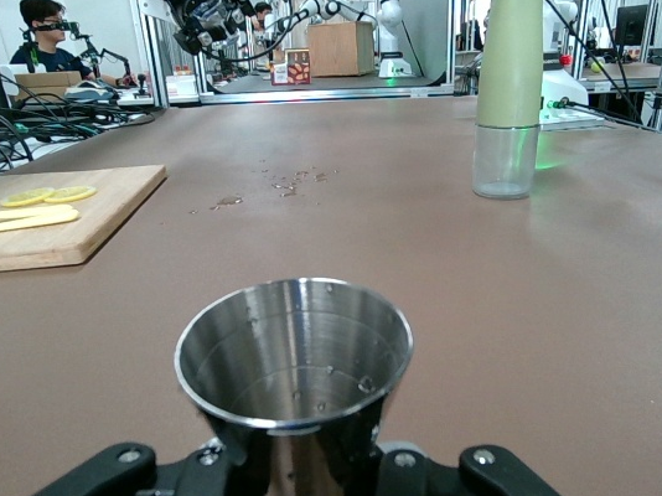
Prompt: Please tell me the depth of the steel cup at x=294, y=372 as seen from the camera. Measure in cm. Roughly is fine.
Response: 13 centimeters.

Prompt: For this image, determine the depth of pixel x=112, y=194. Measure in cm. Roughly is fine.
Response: 59 centimeters.

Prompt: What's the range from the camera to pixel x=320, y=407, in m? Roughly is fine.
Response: 0.13 meters.

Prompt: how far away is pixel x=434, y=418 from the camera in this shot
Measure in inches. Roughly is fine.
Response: 9 inches.

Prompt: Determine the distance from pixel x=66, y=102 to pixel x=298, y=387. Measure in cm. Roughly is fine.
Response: 157 centimeters.

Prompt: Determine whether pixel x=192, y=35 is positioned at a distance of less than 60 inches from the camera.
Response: Yes.

